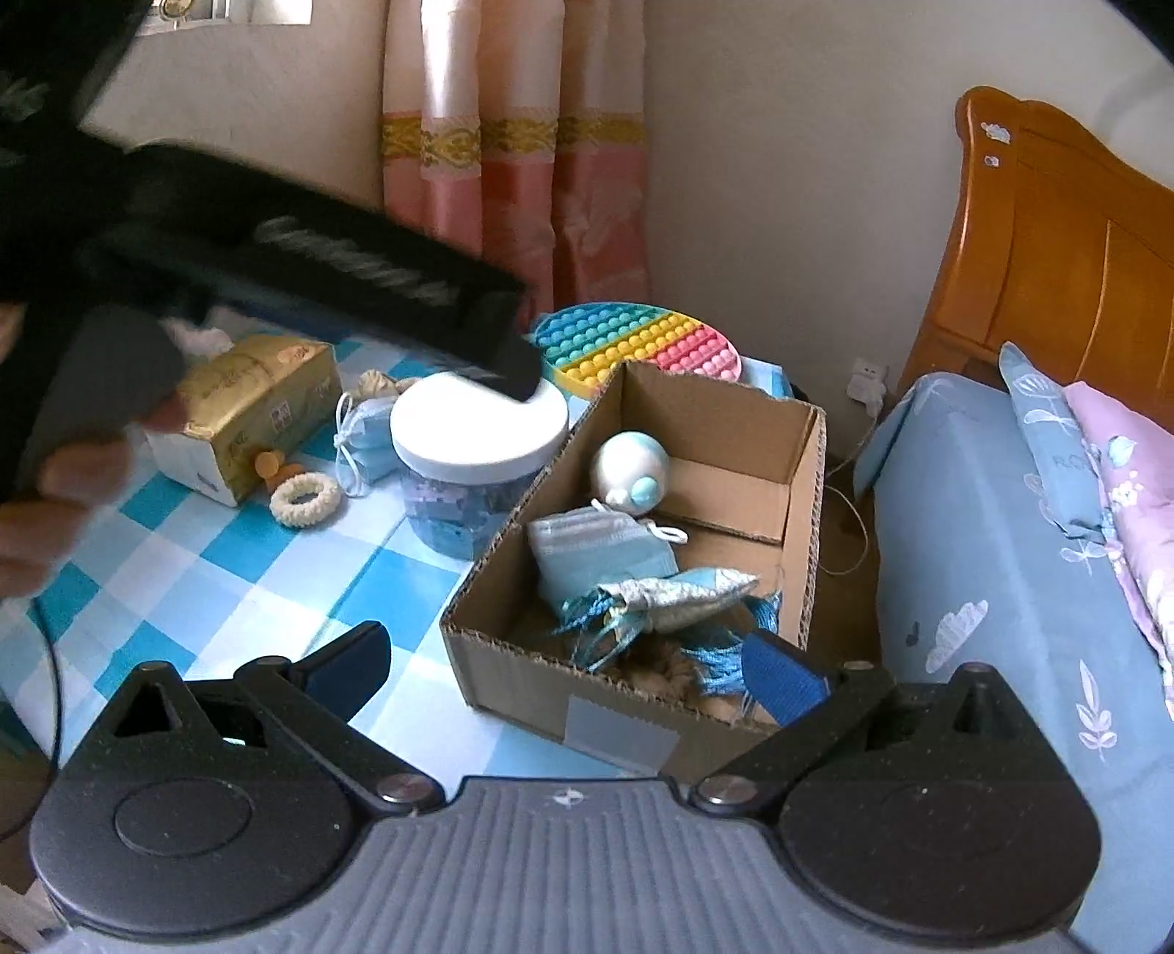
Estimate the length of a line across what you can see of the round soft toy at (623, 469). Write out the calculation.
True size ≈ 4.4 cm
Endpoints: (593, 460), (668, 484)
Size in pixels = √((668 − 593)² + (484 − 460)²) = 79 px
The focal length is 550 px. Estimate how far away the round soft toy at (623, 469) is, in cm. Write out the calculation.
Depth = focal length × true size / size in pixels = 550 × 4.4 / 79 = 30.6 cm
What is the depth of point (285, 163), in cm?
48.2
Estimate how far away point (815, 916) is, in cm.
3.6
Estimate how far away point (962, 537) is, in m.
0.620
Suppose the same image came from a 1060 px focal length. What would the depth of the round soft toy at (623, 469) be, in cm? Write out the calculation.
Depth = focal length × true size / size in pixels = 1060 × 4.4 / 79 = 59.0 cm
